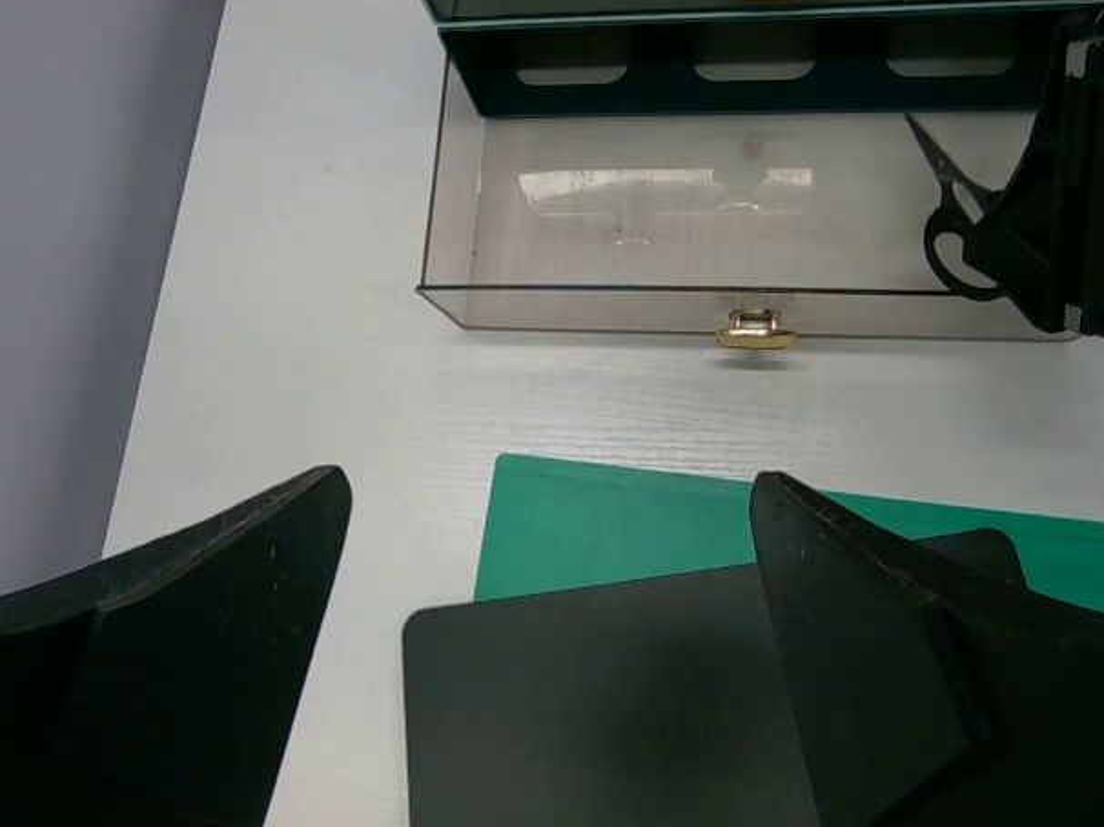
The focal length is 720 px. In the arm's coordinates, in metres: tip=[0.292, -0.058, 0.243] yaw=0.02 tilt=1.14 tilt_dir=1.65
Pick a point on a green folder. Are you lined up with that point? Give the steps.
Green folder: at (602, 518)
Where the gripper would land if it went straight down: (619, 546)
Offset right in the picture ~ -0.009 m
Offset up in the picture ~ 0.014 m
Picture right, in the arm's axes = (cos(yaw), sin(yaw)) = (cos(0.02), sin(0.02)) = (1.000, 0.020)
Picture up, in the arm's axes = (-sin(yaw), cos(yaw)) = (-0.020, 1.000)
Move = offset right * picture right + offset up * picture up = -0.009 * (1.000, 0.020) + 0.014 * (-0.020, 1.000) = (-0.009, 0.014) m
New position = tip + move = (0.292, -0.058) + (-0.009, 0.014) = (0.283, -0.044) m
Distance to move = sqrt((-0.009)**2 + 0.014**2) = 0.017 m
Lined up (within 0.02 m)? 0.017 < 0.02, so yes
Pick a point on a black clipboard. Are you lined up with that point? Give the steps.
Black clipboard: at (693, 700)
Where the gripper would land if it went straight down: (619, 546)
Offset right in the picture ~ 0.036 m
Offset up in the picture ~ -0.074 m
Picture right, in the arm's axes = (cos(yaw), sin(yaw)) = (cos(0.02), sin(0.02)) = (1.000, 0.020)
Picture up, in the arm's axes = (-sin(yaw), cos(yaw)) = (-0.020, 1.000)
Move = offset right * picture right + offset up * picture up = 0.036 * (1.000, 0.020) + (-0.074) * (-0.020, 1.000) = (0.037, -0.073) m
New position = tip + move = (0.292, -0.058) + (0.037, -0.073) = (0.329, -0.131) m
Distance to move = sqrt(0.037**2 + (-0.073)**2) = 0.082 m
Lined up (within 0.02 m)? 0.082 >= 0.02, so no
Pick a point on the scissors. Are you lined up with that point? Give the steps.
Scissors: at (948, 208)
Where the gripper would land if it went straight down: (619, 546)
Offset right in the picture ~ 0.159 m
Offset up in the picture ~ 0.150 m
Picture right, in the arm's axes = (cos(yaw), sin(yaw)) = (cos(0.02), sin(0.02)) = (1.000, 0.020)
Picture up, in the arm's axes = (-sin(yaw), cos(yaw)) = (-0.020, 1.000)
Move = offset right * picture right + offset up * picture up = 0.159 * (1.000, 0.020) + 0.150 * (-0.020, 1.000) = (0.156, 0.153) m
New position = tip + move = (0.292, -0.058) + (0.156, 0.153) = (0.448, 0.095) m
Distance to move = sqrt(0.156**2 + 0.153**2) = 0.219 m
Lined up (within 0.02 m)? 0.219 >= 0.02, so no
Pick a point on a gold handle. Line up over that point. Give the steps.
Gold handle: at (753, 332)
Where the gripper would land if it went straight down: (619, 546)
Offset right in the picture ~ 0.068 m
Offset up in the picture ~ 0.098 m
Picture right, in the arm's axes = (cos(yaw), sin(yaw)) = (cos(0.02), sin(0.02)) = (1.000, 0.020)
Picture up, in the arm's axes = (-sin(yaw), cos(yaw)) = (-0.020, 1.000)
Move = offset right * picture right + offset up * picture up = 0.068 * (1.000, 0.020) + 0.098 * (-0.020, 1.000) = (0.066, 0.099) m
New position = tip + move = (0.292, -0.058) + (0.066, 0.099) = (0.358, 0.041) m
Distance to move = sqrt(0.066**2 + 0.099**2) = 0.119 m
Already lined up (within 0.02 m)? 0.119 >= 0.02, so no
